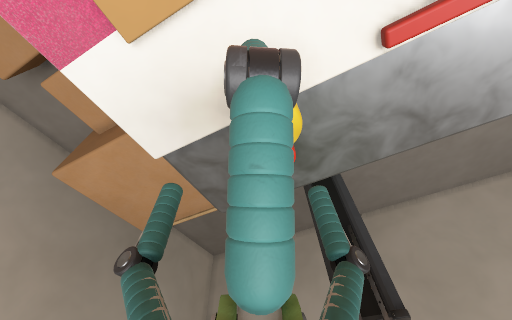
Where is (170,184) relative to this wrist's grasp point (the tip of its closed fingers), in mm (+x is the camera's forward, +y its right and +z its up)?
(8, -51, -18)

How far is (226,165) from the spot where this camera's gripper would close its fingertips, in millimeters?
217

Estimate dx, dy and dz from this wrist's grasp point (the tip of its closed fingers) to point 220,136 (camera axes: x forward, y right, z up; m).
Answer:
(0.176, -0.046, 0.032)

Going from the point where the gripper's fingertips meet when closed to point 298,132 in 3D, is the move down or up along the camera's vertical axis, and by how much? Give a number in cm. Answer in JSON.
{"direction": "up", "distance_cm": 2.1}

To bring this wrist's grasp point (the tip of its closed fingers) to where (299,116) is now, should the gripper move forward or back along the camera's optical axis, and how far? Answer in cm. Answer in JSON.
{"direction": "forward", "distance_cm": 4.2}

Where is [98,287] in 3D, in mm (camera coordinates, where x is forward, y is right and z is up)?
(1114, -823, -666)

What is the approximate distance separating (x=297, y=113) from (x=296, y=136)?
0.75 inches

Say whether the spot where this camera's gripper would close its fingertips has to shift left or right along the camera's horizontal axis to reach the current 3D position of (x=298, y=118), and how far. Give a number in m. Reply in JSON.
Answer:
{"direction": "right", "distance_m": 0.039}

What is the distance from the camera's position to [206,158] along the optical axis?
13.09 inches

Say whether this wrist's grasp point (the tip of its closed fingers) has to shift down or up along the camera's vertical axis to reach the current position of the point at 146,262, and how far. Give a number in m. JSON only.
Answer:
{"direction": "down", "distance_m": 0.054}

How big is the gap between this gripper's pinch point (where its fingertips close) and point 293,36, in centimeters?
15.6

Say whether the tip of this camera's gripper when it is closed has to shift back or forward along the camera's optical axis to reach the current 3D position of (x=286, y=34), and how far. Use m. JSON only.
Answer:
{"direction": "forward", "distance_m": 0.084}

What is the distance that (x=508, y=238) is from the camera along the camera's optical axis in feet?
4.089

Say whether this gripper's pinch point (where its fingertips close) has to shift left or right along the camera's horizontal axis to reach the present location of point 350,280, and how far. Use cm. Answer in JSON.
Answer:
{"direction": "right", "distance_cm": 4.9}

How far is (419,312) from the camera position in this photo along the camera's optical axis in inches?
47.40

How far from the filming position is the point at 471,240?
1.314 metres

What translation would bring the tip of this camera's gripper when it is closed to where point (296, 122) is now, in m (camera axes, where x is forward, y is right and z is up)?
(0.039, 0.037, 0.028)

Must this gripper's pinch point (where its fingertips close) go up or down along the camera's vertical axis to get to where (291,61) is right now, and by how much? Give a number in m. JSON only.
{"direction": "up", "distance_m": 0.019}
